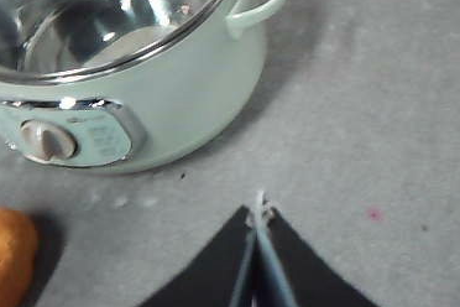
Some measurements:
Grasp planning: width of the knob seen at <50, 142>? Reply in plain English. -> I'd estimate 3.6 cm.
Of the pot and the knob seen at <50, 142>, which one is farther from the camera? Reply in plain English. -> The pot, by depth.
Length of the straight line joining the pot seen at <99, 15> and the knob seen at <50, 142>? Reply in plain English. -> Roughly 18.0 cm in a straight line.
